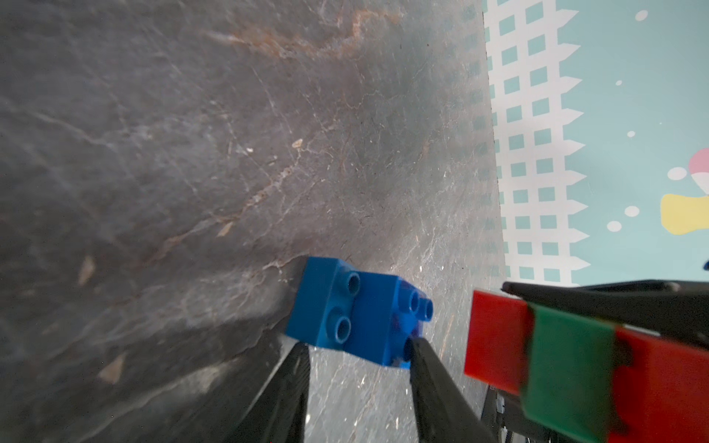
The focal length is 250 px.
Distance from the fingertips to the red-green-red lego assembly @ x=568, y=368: 70 millimeters.
